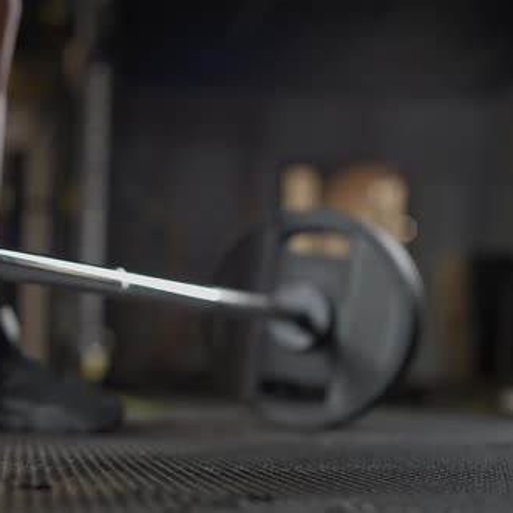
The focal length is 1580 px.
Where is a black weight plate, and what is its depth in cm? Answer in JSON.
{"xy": [354, 328], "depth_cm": 307.4}
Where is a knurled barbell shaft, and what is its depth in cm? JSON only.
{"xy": [27, 266], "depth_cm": 215.5}
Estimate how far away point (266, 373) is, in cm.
322.5
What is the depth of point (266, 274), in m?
3.25
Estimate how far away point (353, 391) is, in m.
3.02
